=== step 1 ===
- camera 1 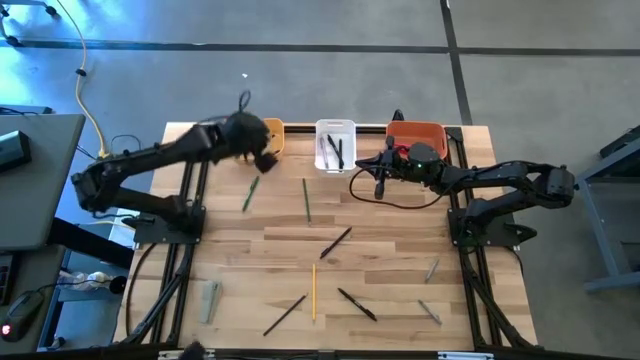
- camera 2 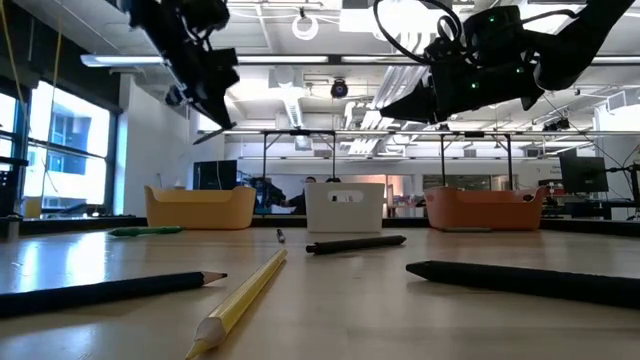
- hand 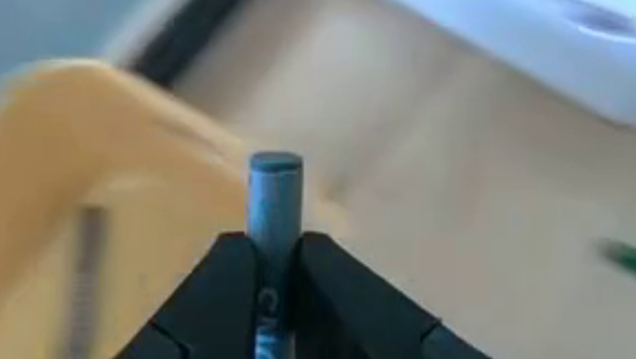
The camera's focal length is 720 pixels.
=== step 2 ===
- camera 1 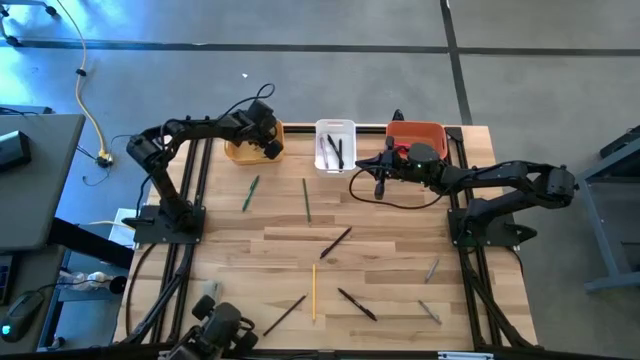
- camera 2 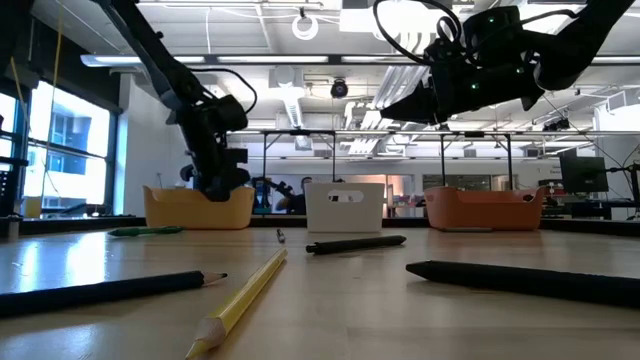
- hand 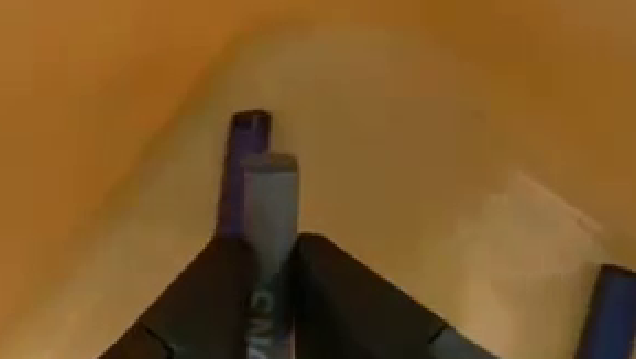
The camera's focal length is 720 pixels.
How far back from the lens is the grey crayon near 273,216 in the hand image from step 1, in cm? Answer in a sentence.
That's 10 centimeters.
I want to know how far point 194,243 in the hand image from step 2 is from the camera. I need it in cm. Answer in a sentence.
Its depth is about 14 centimeters.
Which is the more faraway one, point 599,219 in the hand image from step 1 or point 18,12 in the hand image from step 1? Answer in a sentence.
The farther one is point 18,12 in the hand image from step 1.
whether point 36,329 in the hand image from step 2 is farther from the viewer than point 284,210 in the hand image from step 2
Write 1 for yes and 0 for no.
1
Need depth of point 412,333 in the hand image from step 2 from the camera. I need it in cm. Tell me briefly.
Roughly 7 centimeters.
